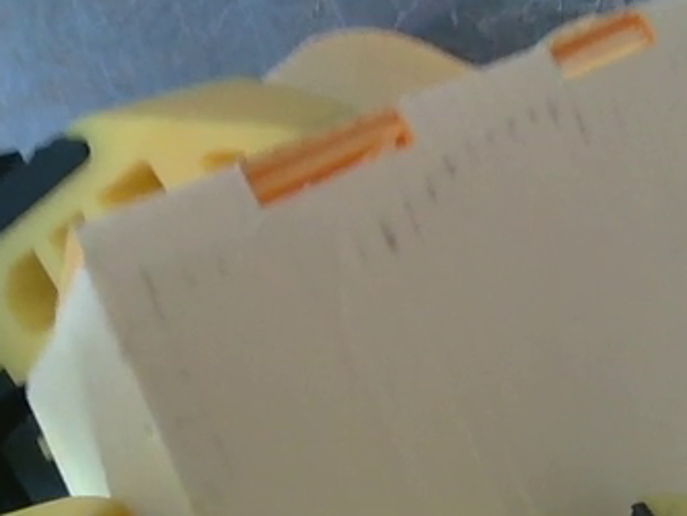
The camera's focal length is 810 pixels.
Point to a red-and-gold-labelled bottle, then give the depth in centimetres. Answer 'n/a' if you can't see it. n/a
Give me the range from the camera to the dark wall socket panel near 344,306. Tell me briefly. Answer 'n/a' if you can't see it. n/a
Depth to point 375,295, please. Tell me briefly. Depth: 8.5 cm.
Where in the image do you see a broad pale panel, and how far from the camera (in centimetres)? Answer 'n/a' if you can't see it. 490,356, 9.0 cm
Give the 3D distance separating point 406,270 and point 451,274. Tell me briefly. It comes to 0.6 cm.
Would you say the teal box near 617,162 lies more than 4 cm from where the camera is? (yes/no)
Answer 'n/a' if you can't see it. n/a
